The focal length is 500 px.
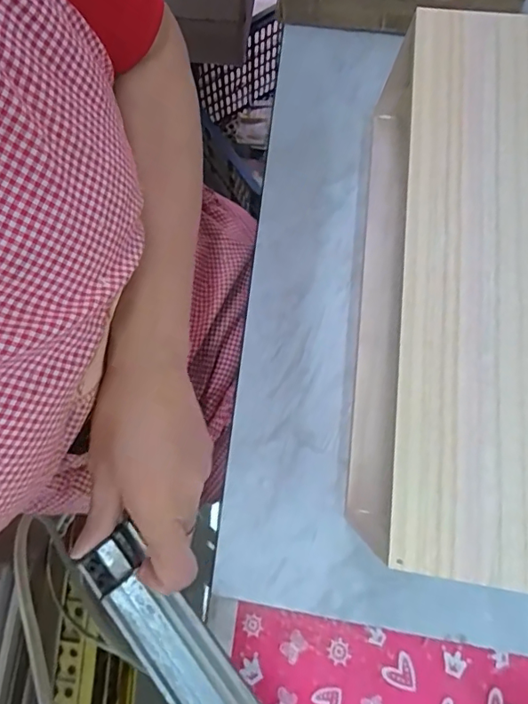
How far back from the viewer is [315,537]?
1.285ft

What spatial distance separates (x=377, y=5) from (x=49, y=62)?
0.360m

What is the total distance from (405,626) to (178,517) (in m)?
0.188

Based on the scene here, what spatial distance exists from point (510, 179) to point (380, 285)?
13.7cm

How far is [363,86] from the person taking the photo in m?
0.447

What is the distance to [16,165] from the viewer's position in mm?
176

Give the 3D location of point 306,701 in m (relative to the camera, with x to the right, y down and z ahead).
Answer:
(0.025, 0.229, 0.391)

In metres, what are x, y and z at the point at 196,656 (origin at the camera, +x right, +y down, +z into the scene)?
(-0.044, 0.178, 0.336)

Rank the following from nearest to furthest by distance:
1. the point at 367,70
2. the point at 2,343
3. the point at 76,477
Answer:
1. the point at 2,343
2. the point at 76,477
3. the point at 367,70

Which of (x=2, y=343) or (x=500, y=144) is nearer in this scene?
(x=2, y=343)

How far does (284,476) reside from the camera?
39.9 cm

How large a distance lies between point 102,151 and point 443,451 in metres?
0.228

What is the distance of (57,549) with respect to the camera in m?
0.591

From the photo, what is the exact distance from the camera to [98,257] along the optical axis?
0.223 metres

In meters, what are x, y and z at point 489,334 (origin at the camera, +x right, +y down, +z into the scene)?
(0.120, -0.013, 0.288)

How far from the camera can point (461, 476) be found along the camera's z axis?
0.284m

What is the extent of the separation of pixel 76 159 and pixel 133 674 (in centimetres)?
103.8

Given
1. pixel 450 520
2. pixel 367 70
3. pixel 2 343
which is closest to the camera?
pixel 2 343

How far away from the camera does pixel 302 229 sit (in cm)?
41.9

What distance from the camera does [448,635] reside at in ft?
1.282

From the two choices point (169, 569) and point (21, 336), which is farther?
point (169, 569)

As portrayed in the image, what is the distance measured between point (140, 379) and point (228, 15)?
1.741ft

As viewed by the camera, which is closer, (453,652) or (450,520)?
(450,520)
